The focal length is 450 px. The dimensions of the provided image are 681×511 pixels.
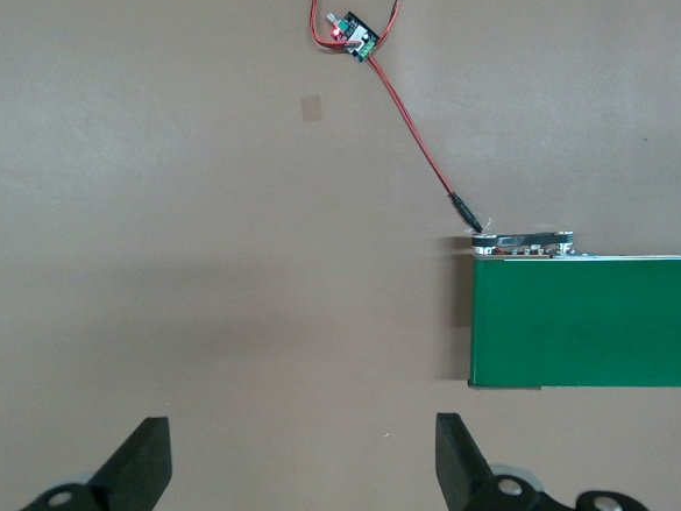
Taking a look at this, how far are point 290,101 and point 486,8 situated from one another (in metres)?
0.253

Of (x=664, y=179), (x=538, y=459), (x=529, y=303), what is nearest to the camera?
(x=529, y=303)

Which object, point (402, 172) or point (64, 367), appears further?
point (64, 367)

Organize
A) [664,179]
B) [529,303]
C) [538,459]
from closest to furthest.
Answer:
1. [529,303]
2. [664,179]
3. [538,459]

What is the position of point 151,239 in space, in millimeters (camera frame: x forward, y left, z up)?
(578, 244, 21)

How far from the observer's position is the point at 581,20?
1.718ft

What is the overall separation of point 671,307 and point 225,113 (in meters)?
0.561

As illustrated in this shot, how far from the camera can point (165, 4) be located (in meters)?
0.534

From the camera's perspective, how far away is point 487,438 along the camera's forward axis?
605mm

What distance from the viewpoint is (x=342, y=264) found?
1.891ft

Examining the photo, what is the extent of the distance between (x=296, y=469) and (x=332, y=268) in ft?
0.947

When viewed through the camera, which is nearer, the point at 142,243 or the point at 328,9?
the point at 328,9

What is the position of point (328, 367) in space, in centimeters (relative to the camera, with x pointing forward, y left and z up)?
(59.7, 1.6, -14.8)

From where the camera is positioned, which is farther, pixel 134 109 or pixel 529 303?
pixel 134 109

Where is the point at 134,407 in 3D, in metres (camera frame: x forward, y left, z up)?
(0.614, 0.285, -0.210)

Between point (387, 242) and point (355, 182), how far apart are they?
0.085 m

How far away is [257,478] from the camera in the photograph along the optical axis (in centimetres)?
62.5

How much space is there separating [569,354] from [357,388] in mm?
261

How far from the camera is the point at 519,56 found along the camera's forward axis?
0.532m

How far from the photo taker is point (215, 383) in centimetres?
60.5

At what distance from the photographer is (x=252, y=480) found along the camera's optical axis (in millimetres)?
626

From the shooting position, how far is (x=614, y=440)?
1.967ft

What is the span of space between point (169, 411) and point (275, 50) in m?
0.492
